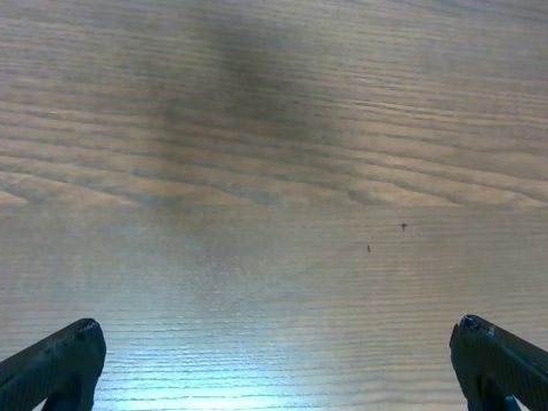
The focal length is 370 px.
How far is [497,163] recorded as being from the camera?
0.342 m

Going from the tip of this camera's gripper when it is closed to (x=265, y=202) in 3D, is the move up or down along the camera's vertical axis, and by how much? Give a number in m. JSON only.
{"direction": "up", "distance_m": 0.036}

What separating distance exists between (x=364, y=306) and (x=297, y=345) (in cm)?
6.2

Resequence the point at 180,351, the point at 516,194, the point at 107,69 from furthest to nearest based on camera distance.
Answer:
the point at 516,194 → the point at 107,69 → the point at 180,351

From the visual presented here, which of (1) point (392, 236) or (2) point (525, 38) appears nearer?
(1) point (392, 236)

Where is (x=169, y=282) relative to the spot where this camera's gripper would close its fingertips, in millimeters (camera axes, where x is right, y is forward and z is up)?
(-77, 176, -22)

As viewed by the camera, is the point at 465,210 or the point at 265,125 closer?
the point at 265,125

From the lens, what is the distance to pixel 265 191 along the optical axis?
0.970 feet

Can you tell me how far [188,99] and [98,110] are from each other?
0.222 ft

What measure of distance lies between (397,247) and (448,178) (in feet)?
0.266

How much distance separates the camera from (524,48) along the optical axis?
36.9 cm

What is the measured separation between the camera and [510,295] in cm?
32.4

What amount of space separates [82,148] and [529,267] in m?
0.391

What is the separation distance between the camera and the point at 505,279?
1.066 ft

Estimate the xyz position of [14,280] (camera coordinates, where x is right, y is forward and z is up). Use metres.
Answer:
(-0.177, 0.253, -0.051)

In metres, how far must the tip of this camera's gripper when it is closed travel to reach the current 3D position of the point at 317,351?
0.207

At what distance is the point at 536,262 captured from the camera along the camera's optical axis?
33.4 cm

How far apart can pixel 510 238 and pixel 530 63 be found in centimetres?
18.3

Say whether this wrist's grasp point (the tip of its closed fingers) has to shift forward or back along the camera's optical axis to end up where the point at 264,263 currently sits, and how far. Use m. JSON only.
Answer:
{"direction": "forward", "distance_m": 0.192}

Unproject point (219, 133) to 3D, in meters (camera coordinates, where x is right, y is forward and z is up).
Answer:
(-0.043, 0.296, 0.058)

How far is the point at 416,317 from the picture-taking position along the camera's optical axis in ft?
0.996

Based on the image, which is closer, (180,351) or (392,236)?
(180,351)

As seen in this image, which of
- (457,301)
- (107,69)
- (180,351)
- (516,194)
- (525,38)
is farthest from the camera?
(525,38)

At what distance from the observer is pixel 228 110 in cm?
30.0

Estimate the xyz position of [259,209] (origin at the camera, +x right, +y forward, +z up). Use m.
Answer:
(-0.011, 0.292, -0.003)

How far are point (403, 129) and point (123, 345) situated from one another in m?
0.284

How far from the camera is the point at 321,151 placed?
12.20 inches
